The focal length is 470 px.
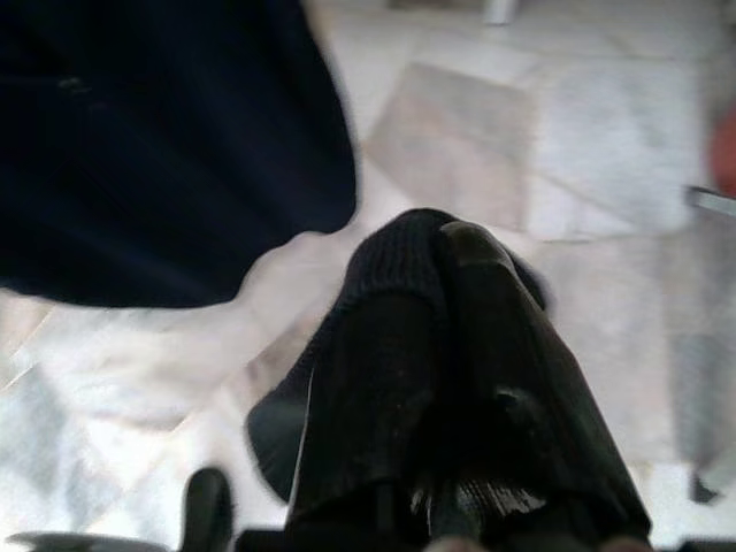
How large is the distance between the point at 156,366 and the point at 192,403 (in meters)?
0.089

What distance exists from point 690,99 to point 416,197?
48.6 cm

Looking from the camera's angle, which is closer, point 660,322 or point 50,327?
point 660,322

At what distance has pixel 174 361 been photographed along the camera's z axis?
71.6 cm

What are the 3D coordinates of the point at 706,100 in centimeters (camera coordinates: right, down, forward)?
(56.0, -28.2, 77.0)

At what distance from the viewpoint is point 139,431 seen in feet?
2.246

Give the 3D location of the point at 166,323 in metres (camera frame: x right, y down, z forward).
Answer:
(-0.325, 0.085, 0.743)

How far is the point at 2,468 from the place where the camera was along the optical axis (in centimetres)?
70.9

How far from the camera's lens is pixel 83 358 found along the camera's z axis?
0.749 m

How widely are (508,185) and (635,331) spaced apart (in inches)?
11.22

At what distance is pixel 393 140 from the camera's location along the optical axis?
803 mm

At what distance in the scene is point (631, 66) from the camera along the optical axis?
0.794 meters

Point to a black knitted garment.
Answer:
(391, 344)

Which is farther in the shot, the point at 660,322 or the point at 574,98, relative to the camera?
the point at 574,98

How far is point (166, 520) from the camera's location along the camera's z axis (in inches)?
24.89

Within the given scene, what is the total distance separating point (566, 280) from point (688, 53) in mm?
481

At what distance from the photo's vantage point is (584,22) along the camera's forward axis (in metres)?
0.822
